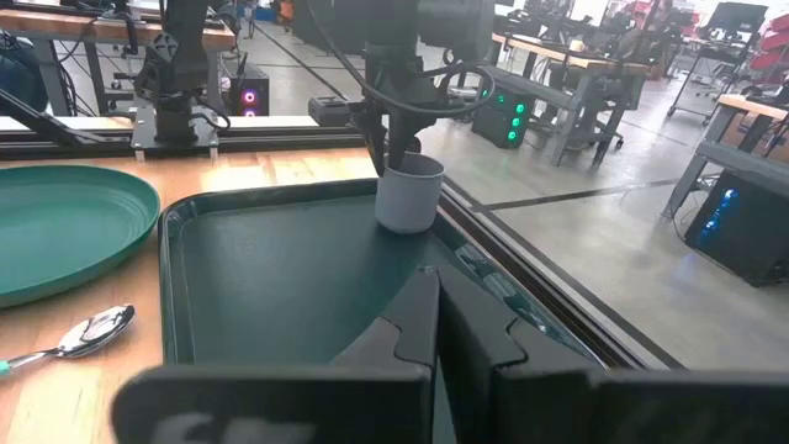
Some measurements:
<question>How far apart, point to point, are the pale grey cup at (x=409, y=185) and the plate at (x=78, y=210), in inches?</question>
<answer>16.1 in</answer>
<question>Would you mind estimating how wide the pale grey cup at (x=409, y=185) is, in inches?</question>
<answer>3.3 in</answer>
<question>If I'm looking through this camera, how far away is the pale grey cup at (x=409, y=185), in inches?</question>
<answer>20.0 in</answer>
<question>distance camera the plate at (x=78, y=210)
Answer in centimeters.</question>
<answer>47.8 cm</answer>
